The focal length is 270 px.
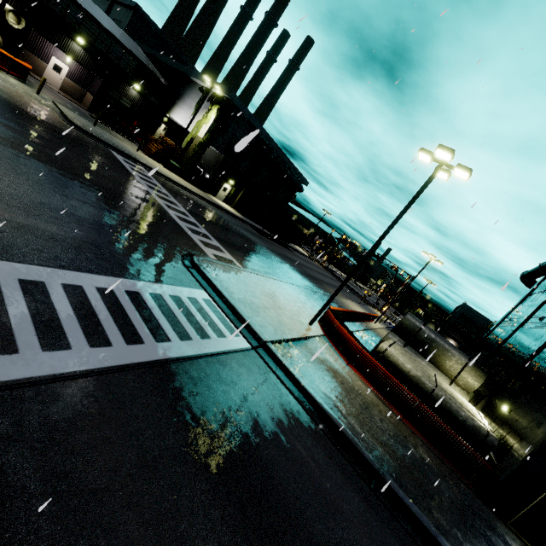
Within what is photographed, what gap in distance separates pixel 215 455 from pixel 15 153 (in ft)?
39.3

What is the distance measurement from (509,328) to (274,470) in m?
29.0

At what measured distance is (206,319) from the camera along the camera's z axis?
27.6 ft

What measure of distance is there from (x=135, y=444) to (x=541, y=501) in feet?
43.7

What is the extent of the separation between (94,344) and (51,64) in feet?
120

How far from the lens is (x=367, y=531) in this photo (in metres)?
5.43

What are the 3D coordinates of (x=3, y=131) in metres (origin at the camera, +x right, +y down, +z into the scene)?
(-10.45, -5.48, 10.60)

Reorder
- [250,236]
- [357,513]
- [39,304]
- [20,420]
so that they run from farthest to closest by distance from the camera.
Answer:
[250,236] > [357,513] > [39,304] > [20,420]

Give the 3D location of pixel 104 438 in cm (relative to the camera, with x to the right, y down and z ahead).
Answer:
(-236, 231, 382)

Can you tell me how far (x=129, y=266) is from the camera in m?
8.12

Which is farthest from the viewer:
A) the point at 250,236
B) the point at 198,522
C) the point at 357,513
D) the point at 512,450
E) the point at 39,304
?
the point at 250,236

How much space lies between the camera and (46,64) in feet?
88.8

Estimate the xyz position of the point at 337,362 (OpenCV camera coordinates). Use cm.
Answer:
(295, 408, 1251)

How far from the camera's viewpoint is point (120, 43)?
92.1 ft

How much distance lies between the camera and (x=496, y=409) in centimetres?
1491

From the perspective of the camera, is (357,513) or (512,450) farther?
(512,450)

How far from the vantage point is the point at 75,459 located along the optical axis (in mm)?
3406

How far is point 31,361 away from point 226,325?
17.4 ft

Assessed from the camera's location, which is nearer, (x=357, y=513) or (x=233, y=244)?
(x=357, y=513)

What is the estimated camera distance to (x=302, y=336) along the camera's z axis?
39.1ft

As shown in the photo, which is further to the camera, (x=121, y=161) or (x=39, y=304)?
(x=121, y=161)

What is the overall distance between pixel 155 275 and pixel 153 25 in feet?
184

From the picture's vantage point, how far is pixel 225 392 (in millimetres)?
6180
